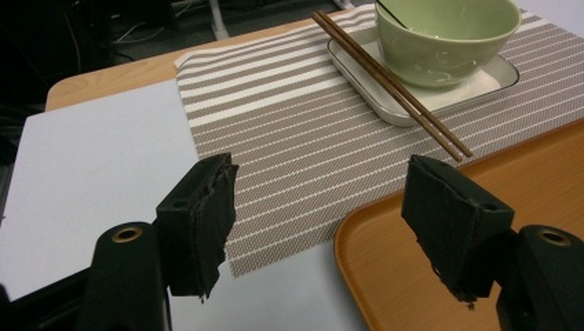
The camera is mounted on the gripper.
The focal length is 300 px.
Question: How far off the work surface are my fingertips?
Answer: 9.9 cm.

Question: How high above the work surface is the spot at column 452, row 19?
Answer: 4.0 cm.

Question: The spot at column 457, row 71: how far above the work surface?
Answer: 3.6 cm.

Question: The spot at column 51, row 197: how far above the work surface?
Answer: 0.0 cm.

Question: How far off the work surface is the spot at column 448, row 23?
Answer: 3.6 cm.

